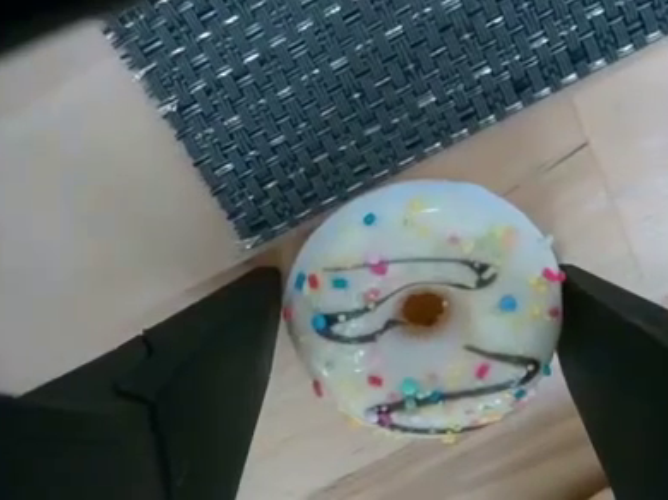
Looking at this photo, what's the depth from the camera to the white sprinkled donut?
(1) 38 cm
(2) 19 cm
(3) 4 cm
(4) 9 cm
4
